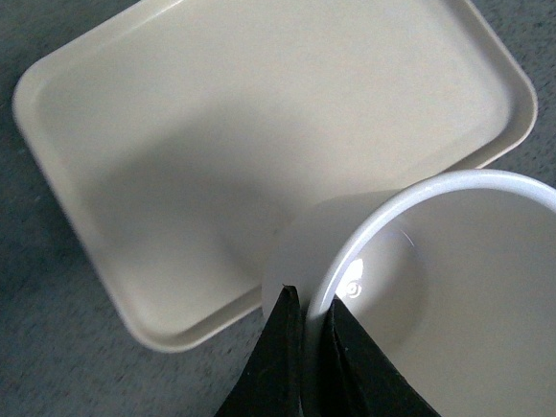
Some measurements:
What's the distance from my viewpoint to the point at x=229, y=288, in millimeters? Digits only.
233
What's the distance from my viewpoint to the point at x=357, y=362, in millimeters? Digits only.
71
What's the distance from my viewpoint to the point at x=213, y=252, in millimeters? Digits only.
237
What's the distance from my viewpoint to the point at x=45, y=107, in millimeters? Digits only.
247
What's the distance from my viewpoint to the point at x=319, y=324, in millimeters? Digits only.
82
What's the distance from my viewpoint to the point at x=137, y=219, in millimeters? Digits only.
239
